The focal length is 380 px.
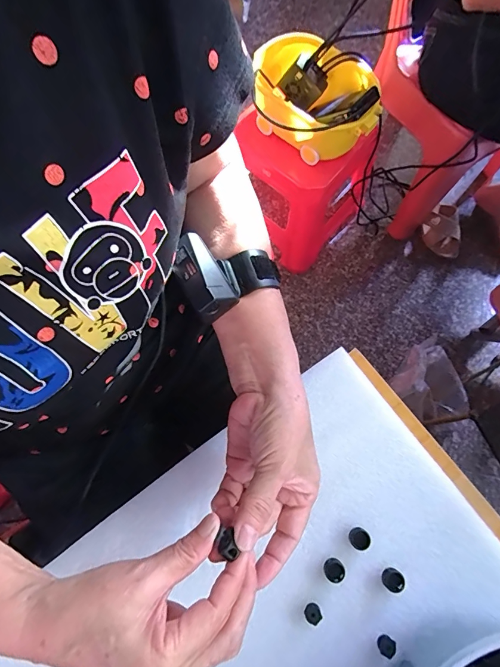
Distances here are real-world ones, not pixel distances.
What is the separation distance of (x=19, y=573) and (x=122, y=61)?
0.318m

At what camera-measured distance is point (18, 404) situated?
9.86 inches

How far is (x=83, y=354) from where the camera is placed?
25.8 centimetres

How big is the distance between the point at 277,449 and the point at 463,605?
23.5 centimetres

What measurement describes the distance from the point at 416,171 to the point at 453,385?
0.566 metres

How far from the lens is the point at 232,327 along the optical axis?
319 mm

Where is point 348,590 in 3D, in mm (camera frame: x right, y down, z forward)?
(87, 227, 332)

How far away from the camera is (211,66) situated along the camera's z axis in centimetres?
24.6

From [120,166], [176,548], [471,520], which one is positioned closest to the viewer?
[120,166]

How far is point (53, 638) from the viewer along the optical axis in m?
0.217

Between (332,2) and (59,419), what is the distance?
0.831m

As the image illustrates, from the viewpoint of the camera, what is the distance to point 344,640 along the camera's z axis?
32.0 cm

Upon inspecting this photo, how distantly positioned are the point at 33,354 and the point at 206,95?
7.98 inches

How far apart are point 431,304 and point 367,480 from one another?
0.789 meters

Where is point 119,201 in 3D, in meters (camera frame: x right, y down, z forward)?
(-0.073, -0.074, 0.212)

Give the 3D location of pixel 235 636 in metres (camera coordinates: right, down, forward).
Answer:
(-0.009, 0.186, 0.230)

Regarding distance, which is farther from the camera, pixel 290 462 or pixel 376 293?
pixel 376 293

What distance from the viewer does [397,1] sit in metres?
0.715

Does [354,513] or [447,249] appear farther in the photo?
[447,249]

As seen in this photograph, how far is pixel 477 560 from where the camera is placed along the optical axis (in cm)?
34.1

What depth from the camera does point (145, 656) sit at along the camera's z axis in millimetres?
209

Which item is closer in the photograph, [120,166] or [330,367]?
[120,166]

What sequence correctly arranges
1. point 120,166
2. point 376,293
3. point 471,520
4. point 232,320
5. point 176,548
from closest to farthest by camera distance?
point 120,166 < point 176,548 < point 232,320 < point 471,520 < point 376,293
